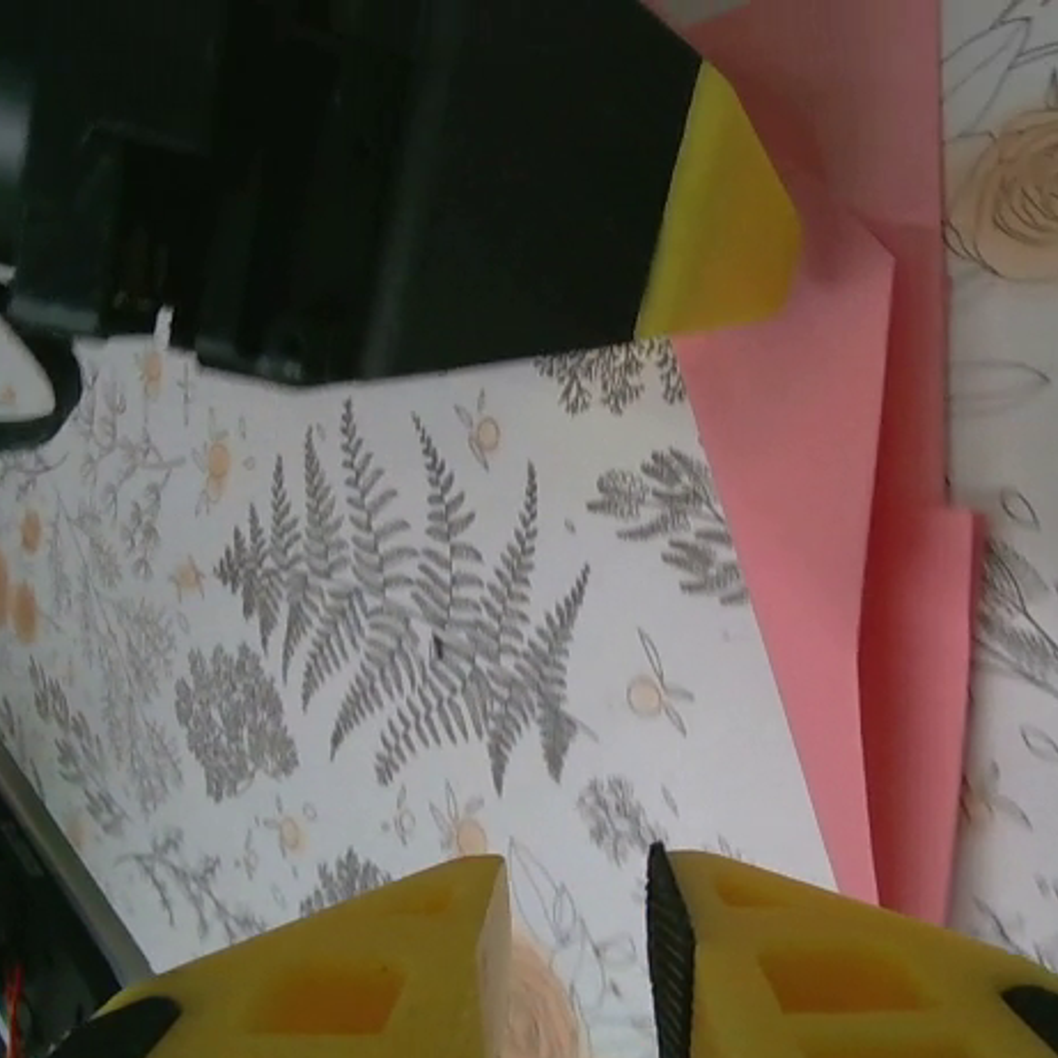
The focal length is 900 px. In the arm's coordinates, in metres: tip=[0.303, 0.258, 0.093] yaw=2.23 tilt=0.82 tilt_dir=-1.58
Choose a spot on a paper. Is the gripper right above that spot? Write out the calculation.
Paper: pixel (820, 506)
Spot straight below the gripper: (876, 761)
Offset right in the picture ≈ -0.009 m
Offset up in the picture ≈ 0.045 m
Picture right, in the arm's axes = (cos(yaw), sin(yaw)) = (cos(2.23), sin(2.23)) = (-0.612, 0.790)
Picture up, in the arm's axes = (-sin(yaw), cos(yaw)) = (-0.790, -0.612)
Move = offset right * picture right + offset up * picture up = -0.009 * (-0.612, 0.790) + 0.045 * (-0.790, -0.612) = (-0.030, -0.035) m
New position = tip + move = (0.303, 0.258) + (-0.030, -0.035) = (0.273, 0.223) m
Distance to move = sqrt((-0.030)^2 + (-0.035)^2) = 0.046 m
Lined up (within 0.02 m)? 0.046 >= 0.02, so no
